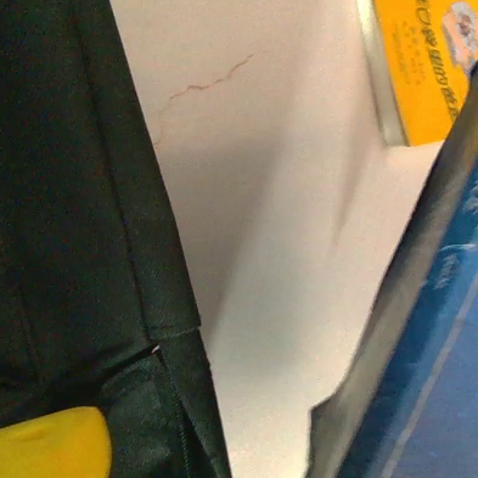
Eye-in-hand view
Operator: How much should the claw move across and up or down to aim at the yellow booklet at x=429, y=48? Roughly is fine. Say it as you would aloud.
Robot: Right ninety-eight millimetres, then up fifty-six millimetres.
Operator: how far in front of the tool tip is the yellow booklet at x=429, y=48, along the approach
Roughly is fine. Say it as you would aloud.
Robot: Three hundred twenty-six millimetres.
